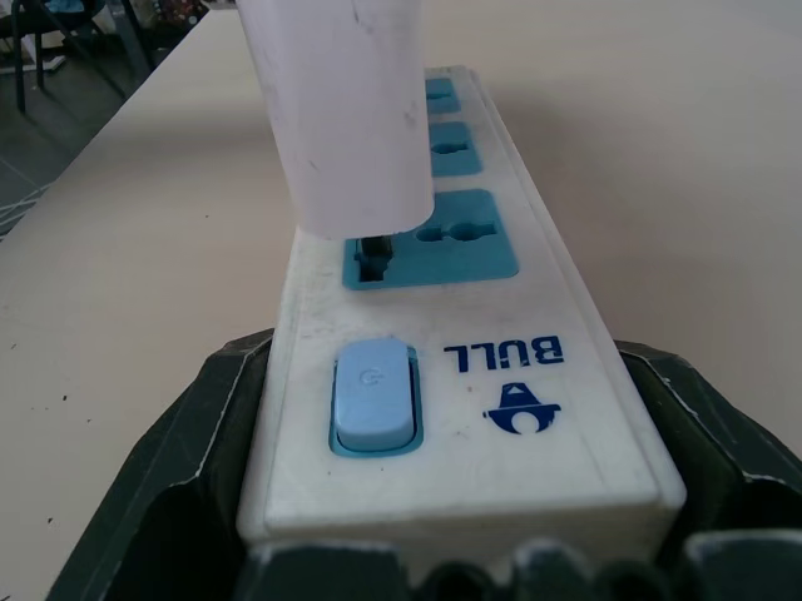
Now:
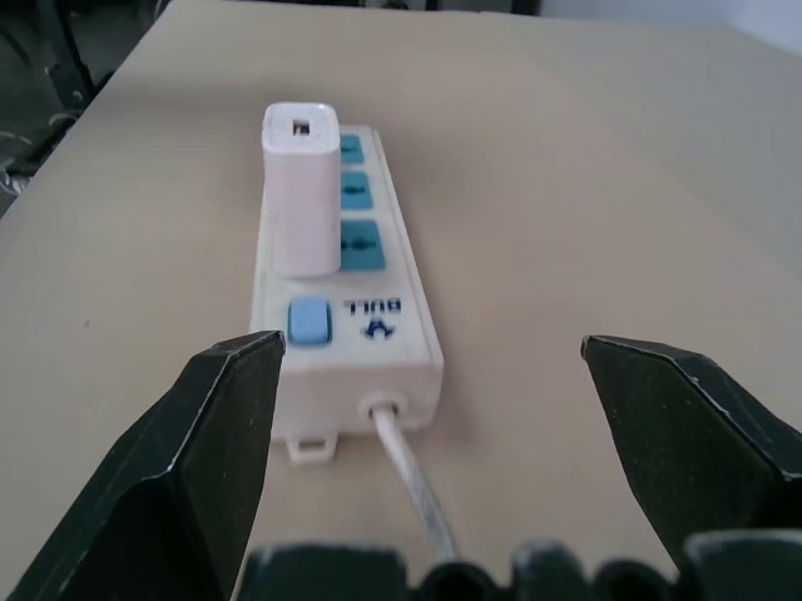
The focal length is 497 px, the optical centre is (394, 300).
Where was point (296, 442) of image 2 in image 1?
hidden
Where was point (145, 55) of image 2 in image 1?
[195, 46]
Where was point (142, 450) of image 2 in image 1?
on the gripper
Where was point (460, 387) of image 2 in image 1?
hidden
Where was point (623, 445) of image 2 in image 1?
on the gripper
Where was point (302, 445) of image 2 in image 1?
hidden
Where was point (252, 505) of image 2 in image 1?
on the gripper
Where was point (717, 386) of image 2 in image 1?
on the gripper
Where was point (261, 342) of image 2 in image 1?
on the gripper
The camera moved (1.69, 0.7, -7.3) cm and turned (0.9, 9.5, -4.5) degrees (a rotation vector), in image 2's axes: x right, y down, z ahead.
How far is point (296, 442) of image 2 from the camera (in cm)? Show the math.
Same point in image 1: hidden, so can't triangulate
Estimated depth ≈ 16.3 cm
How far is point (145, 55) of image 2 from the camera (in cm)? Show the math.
Same point in image 1: (195, 46)
Lens distortion: small
Corrected for the turn = (195, 46) rotated by (-0.9, -9.5, 4.5) degrees = (117, 16)
Parallax in y = 16 − 55 = -39 px
Pixels from centre = 16 − 300 = -284 px
Depth = (focal length × move down − pixels from centre × move ahead) ÷ parallax = (497 × 0.7 − (-284) × (-7.3)) ÷ (-39) = (347.9 − 2073.2) ÷ (-39) = -1725.3 ÷ (-39) = 44.2 cm
